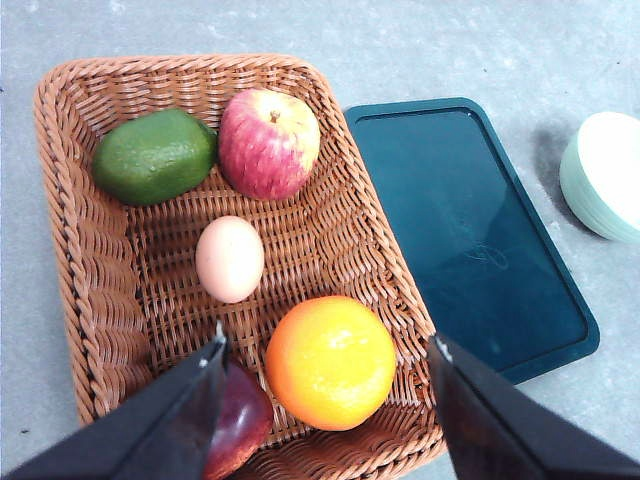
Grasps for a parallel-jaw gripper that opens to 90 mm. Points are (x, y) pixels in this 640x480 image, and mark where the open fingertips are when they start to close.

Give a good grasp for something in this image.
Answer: [[177, 268], [274, 267]]

